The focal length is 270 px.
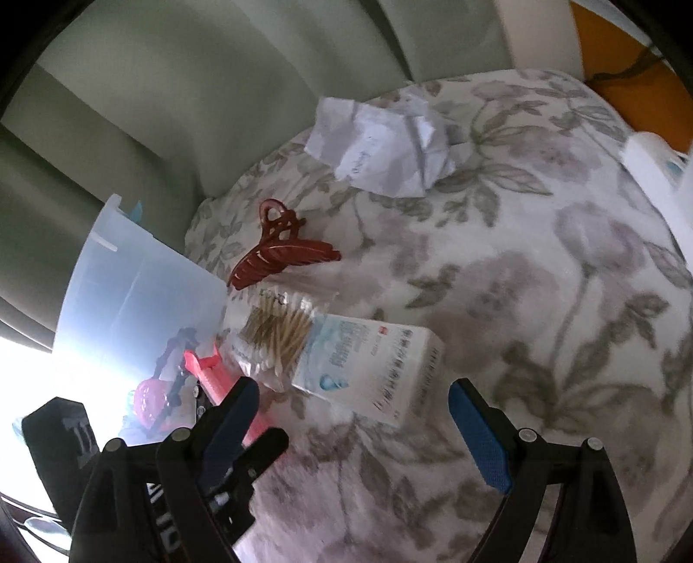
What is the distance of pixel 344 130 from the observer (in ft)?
0.44

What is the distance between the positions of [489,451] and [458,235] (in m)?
0.12

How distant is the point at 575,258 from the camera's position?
0.342 ft

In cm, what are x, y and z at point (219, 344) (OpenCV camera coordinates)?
(-13.3, 4.2, 24.7)

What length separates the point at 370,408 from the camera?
0.11 metres

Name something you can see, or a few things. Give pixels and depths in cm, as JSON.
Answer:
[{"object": "container", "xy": [139, 295], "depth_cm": 17.8}]

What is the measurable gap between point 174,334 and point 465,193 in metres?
0.27

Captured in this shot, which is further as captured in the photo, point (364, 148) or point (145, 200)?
point (145, 200)

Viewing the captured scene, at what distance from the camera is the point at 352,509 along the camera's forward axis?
121 millimetres

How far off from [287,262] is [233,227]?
0.562 ft

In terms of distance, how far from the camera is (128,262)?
0.17 meters

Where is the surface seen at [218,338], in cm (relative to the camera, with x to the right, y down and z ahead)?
(-13.5, 3.6, 25.1)

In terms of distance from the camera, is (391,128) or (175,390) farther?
(175,390)

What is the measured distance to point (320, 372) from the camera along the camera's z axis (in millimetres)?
136

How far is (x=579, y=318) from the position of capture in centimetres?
9.5

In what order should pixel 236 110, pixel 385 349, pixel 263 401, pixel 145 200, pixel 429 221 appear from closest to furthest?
pixel 385 349 < pixel 429 221 < pixel 263 401 < pixel 236 110 < pixel 145 200

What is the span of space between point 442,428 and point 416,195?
0.14m

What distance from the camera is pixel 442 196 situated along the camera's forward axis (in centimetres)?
16.5
